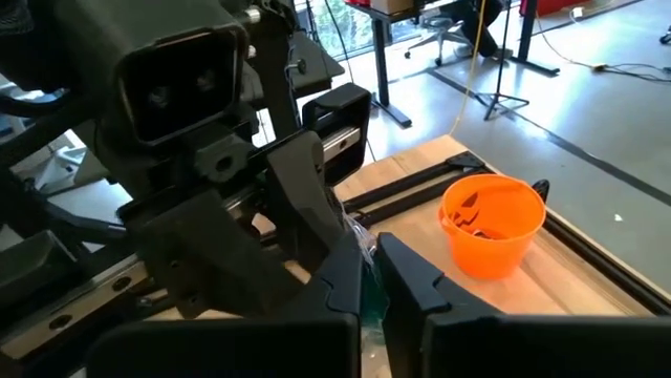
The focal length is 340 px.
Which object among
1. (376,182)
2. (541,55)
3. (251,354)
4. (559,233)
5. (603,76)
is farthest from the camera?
(541,55)

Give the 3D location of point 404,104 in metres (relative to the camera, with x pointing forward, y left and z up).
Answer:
(2.828, -0.508, 0.698)

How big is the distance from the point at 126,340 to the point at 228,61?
116mm

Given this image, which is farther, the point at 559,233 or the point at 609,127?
the point at 609,127

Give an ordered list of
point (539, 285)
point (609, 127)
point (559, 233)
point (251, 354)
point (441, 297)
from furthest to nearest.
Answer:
point (609, 127), point (559, 233), point (539, 285), point (441, 297), point (251, 354)

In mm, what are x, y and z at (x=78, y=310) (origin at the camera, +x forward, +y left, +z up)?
(117, 92, -42)

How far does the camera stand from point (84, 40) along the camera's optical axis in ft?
0.370

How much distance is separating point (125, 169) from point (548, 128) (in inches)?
103.23

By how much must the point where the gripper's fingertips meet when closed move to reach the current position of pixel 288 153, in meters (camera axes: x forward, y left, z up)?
(0.036, 0.034, 0.033)

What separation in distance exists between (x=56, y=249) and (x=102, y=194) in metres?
2.858

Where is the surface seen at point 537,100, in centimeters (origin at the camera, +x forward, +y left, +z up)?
(257.1, -147.8, 67.1)

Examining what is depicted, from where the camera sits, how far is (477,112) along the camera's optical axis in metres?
2.565

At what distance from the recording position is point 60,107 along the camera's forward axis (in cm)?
15.2

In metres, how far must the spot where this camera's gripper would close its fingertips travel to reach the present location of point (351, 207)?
0.600

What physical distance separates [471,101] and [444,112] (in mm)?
282

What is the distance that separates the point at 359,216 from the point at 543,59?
319.3 cm

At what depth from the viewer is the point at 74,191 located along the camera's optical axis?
2.548 m

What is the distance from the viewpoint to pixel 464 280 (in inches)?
21.81

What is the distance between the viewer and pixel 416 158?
82.0 centimetres

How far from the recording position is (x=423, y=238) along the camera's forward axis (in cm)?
63.4

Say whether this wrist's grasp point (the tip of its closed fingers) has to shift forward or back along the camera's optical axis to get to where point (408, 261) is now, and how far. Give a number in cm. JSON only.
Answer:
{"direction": "back", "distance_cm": 2.7}

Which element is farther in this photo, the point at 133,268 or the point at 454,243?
the point at 454,243

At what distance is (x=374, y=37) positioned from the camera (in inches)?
96.54

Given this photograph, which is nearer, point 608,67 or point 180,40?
point 180,40

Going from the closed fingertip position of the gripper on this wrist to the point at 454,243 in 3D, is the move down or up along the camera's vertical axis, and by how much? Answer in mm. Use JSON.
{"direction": "down", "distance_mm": 67}

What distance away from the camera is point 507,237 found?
0.582 meters

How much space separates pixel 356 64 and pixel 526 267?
3178 millimetres
